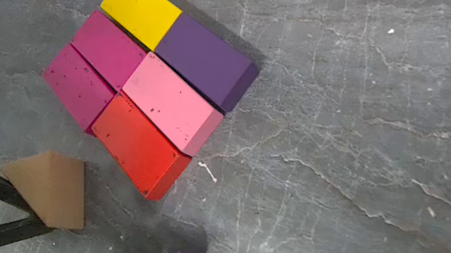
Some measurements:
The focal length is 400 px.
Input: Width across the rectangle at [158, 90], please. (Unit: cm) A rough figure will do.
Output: 3 centimetres
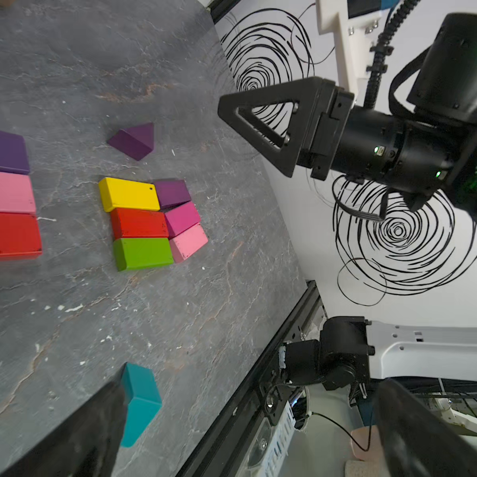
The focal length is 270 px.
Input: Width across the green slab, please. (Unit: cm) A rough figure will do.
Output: 3 centimetres
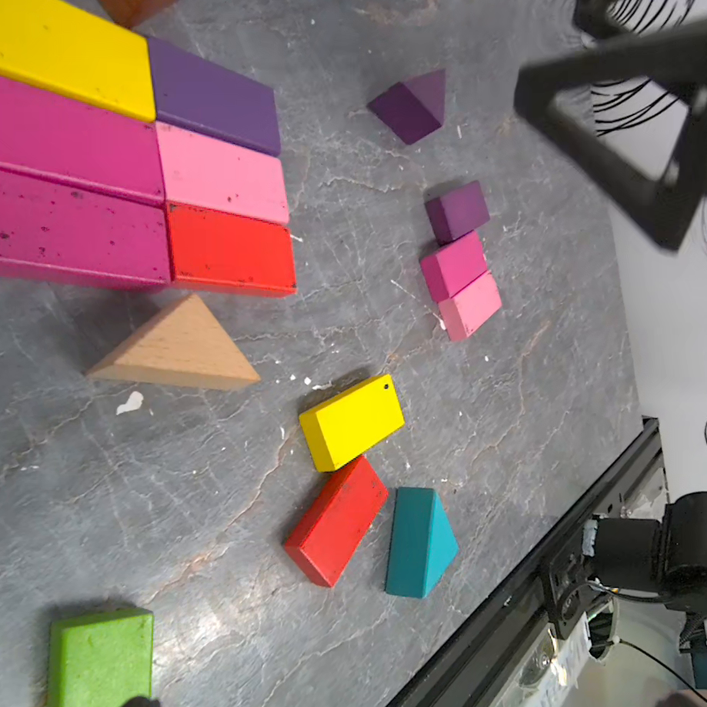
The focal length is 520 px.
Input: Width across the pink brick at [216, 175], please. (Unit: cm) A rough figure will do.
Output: 3 centimetres
